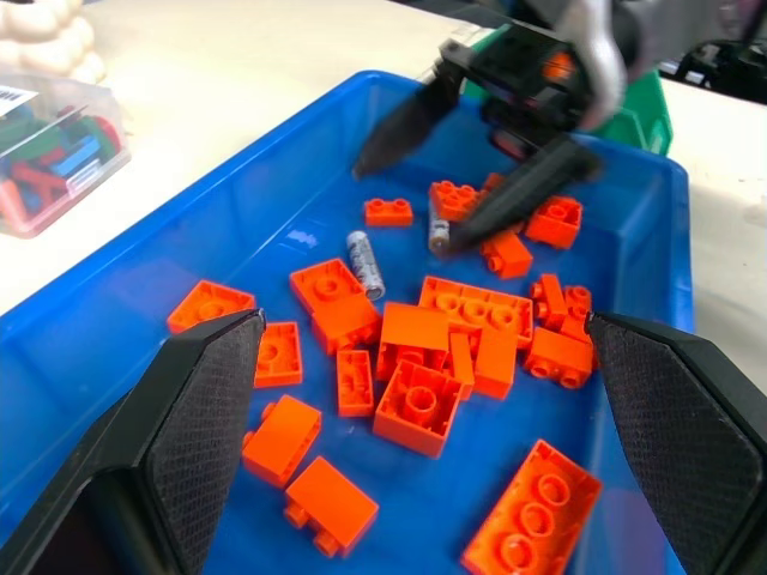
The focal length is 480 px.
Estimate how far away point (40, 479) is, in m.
0.183
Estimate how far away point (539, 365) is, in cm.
23.1
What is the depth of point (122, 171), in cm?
33.9
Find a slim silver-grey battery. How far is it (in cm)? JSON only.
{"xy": [366, 270], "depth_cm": 26.3}
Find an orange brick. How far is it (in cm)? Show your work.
Pixel: (278, 446)
Opposite edges: (256, 474), (302, 402)
Size in pixels = √((302 − 256)² + (474 − 402)²) = 85 px
Actual size ≈ 3.3 cm
Depth = focal length × actual size ÷ size in pixels = 480 × 3.3 ÷ 85 = 18.6 cm
